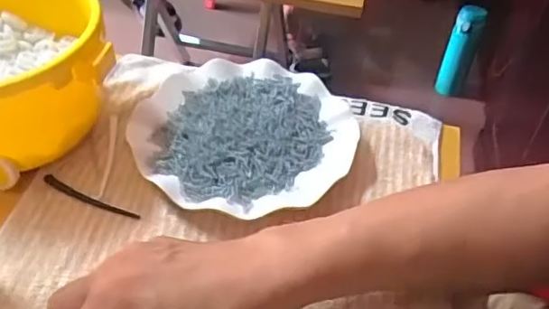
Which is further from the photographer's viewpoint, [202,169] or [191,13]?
[191,13]

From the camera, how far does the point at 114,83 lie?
0.53 metres

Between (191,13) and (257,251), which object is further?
(191,13)

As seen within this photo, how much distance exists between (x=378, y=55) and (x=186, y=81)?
1126mm

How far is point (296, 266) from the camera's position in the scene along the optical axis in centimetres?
31.1

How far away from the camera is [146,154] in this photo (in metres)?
0.44

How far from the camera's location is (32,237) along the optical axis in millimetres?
402

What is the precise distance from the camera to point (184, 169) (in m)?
0.43

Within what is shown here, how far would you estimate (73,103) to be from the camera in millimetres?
424

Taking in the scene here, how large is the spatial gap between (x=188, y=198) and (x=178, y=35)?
38.04 inches

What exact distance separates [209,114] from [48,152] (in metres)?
0.13

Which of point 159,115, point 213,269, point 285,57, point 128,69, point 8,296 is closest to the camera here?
point 213,269

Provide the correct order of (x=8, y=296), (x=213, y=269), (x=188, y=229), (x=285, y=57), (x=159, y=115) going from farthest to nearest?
(x=285, y=57), (x=159, y=115), (x=188, y=229), (x=8, y=296), (x=213, y=269)

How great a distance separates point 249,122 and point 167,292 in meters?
0.21

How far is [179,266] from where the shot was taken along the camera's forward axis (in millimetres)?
307

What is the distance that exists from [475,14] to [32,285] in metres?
1.13

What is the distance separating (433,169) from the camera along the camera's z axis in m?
0.48

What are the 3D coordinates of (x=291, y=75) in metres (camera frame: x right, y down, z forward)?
(0.016, -0.074, 0.517)

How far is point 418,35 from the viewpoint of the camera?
1541mm

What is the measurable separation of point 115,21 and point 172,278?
145.7 cm

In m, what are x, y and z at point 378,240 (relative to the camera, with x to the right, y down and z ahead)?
(0.061, 0.050, 0.322)

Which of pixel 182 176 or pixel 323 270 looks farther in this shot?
pixel 182 176

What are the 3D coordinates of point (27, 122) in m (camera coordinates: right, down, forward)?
(-0.186, -0.024, 0.417)
